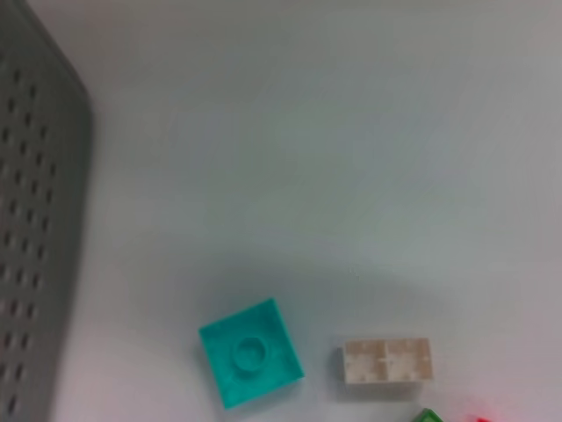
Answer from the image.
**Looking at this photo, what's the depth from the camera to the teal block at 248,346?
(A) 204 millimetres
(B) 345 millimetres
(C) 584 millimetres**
(A)

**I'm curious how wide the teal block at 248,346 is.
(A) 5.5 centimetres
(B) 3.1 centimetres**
(B)

